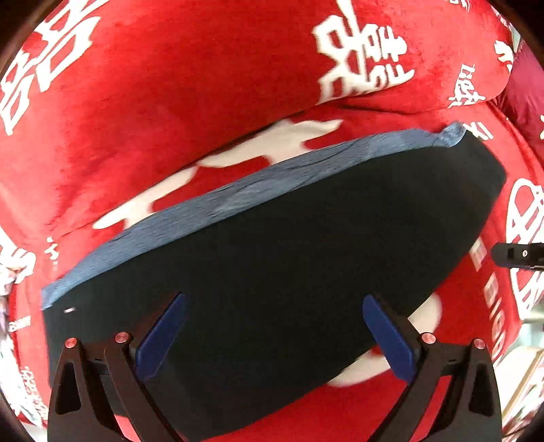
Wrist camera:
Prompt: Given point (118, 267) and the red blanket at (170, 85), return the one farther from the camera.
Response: Point (118, 267)

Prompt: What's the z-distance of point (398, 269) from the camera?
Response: 17.0cm

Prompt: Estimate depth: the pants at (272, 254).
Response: 18.6cm

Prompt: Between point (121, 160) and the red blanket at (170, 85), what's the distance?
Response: 11.0cm

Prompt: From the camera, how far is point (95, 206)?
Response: 22.5cm

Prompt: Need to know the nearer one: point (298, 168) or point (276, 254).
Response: Point (276, 254)

